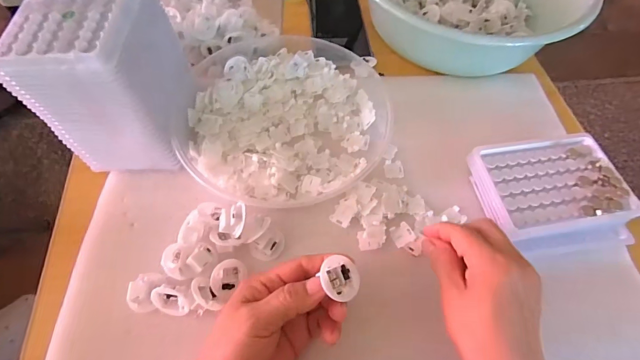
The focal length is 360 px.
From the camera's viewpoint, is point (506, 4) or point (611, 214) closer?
point (611, 214)

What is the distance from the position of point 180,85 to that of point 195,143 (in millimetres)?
63

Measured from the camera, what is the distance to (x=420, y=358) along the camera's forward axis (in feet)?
0.989

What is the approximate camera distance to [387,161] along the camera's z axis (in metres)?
0.388

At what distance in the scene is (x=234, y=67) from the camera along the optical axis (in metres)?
0.425

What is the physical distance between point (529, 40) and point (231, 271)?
42.7cm

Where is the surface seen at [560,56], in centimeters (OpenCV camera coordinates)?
(112.9, -57.9, 168.7)

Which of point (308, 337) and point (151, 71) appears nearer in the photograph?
point (308, 337)

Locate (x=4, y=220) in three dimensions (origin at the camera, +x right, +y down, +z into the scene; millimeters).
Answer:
(-1060, 137, 1206)

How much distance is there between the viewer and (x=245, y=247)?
0.339m

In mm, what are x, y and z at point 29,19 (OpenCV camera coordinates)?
(-230, -127, 284)

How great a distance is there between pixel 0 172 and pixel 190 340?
1390 millimetres

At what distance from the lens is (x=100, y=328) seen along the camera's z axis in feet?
0.971

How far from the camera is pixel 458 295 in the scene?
257 millimetres

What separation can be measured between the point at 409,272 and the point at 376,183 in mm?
95

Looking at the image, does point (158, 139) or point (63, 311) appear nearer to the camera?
point (63, 311)

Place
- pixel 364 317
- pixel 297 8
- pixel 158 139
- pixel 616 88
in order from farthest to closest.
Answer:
pixel 616 88
pixel 297 8
pixel 158 139
pixel 364 317

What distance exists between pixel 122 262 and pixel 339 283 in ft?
0.660

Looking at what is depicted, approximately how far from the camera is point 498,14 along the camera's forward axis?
0.474 meters

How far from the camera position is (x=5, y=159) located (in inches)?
49.42

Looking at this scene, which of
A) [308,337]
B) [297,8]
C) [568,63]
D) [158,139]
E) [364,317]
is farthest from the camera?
[568,63]

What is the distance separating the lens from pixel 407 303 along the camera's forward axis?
32.3 cm

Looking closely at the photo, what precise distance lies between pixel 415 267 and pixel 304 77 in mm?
253
